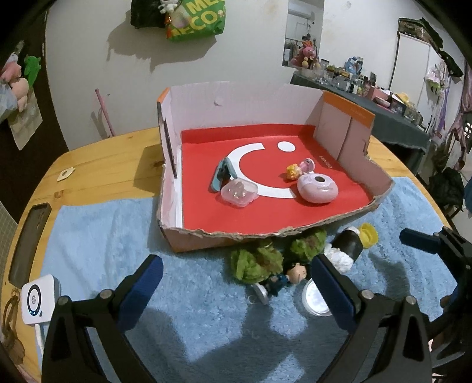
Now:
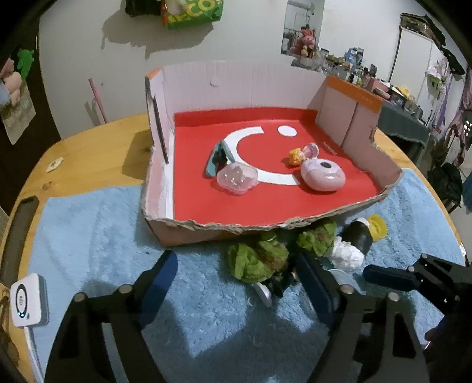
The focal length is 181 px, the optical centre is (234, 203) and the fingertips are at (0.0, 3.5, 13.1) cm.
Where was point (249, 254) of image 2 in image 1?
[248, 258]
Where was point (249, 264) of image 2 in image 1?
[249, 266]
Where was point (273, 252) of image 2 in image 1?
[269, 257]
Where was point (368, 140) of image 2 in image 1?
[362, 154]
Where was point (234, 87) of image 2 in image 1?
[236, 106]
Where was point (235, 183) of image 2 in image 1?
[237, 197]
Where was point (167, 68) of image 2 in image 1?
[174, 89]
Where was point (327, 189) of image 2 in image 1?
[320, 201]
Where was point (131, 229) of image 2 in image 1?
[144, 237]
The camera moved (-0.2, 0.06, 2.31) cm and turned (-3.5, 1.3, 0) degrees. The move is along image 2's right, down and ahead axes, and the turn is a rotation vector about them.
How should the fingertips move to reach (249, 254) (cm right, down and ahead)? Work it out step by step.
Same point in image 1: (248, 258)
Lens distortion: small
Corrected for the turn = (248, 258) rotated by (3.5, -1.3, 0) degrees = (244, 246)
Shift in y = 246 - 254 = -8 px, too small to triangulate
Depth by eye ~ 11.8 cm
Right of the camera ~ 1.0 cm
Down from the camera ~ 3.5 cm
From the fingertips = (right, down, depth) - fingertips = (1.0, 3.5, 11.8) - (0.0, 3.5, 13.1) = (1.0, 0.0, -1.3) cm
Between the fingers? yes
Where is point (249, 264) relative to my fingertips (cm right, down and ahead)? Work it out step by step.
Same point in image 1: (249, 266)
Lens distortion: small
Corrected for the turn = (249, 266) rotated by (3.5, -1.3, 0) degrees = (245, 254)
Shift in y = 254 - 264 = -10 px
Pixels from centre = 254 - 203 = 51 px
Depth = (focal length * move down - pixels from centre * move ahead) / shift = (181 * 0.06 - 51 * 2.31) / (-10) = (10.86 - 117.81) / (-10) = -106.95 / (-10) = 10.7 cm
Right of the camera ~ 0.9 cm
Down from the camera ~ 3.8 cm
From the fingertips = (right, down, depth) - fingertips = (0.9, 3.8, 10.7) - (0.0, 3.5, 13.1) = (0.9, 0.3, -2.4) cm
Between the fingers? yes
